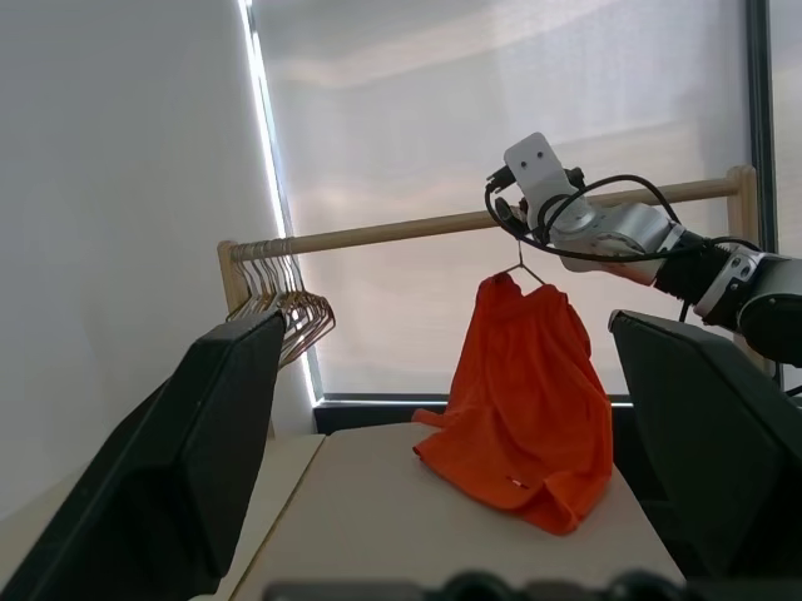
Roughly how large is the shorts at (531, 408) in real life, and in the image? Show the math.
True size ~ 25.0 cm
Edge pixels: (483, 504), (578, 316)
Size in pixels = sqrt((578 - 483)**2 + (504 - 316)**2) = 211 px
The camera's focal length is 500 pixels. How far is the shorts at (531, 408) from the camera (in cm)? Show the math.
Depth = focal length * true size / size in pixels = 500 * 25.0 / 211 = 59.2 cm
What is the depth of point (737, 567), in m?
0.067
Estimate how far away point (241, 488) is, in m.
0.080
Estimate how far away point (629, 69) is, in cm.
125.5
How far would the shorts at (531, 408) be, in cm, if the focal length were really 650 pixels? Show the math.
Depth = focal length * true size / size in pixels = 650 * 25.0 / 211 = 77.0 cm
